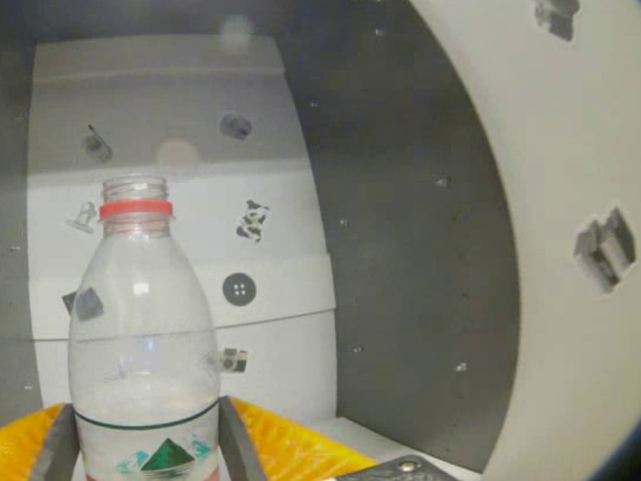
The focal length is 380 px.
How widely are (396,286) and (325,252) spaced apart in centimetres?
12.9

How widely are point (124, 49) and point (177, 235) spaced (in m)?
0.30

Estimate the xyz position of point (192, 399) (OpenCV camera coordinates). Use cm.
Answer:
(-3.7, 6.1, 11.1)

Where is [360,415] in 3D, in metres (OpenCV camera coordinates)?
(0.068, 0.221, 0.393)

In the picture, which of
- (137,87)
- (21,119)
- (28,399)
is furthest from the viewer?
(137,87)

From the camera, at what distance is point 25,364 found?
0.831 ft

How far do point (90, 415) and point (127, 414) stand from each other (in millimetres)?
15

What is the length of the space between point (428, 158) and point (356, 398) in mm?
293

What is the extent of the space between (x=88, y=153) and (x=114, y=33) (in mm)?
216

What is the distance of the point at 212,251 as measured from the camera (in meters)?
0.39

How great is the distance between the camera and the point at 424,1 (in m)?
0.23

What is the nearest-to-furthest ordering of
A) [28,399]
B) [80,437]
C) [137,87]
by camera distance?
1. [80,437]
2. [28,399]
3. [137,87]

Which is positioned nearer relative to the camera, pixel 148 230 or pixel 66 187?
pixel 148 230

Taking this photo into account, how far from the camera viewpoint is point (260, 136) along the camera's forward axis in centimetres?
44.8

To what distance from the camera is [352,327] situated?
0.42m

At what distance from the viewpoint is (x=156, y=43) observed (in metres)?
0.42

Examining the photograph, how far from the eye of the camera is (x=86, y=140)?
1.141 feet

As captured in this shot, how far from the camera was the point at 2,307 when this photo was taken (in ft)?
0.72

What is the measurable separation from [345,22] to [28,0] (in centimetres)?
35.5

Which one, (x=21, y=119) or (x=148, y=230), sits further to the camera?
(x=21, y=119)

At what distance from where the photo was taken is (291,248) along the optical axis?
1.414ft

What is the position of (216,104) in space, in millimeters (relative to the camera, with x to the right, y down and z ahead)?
(-121, -194, 432)

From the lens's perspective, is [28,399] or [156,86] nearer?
[28,399]
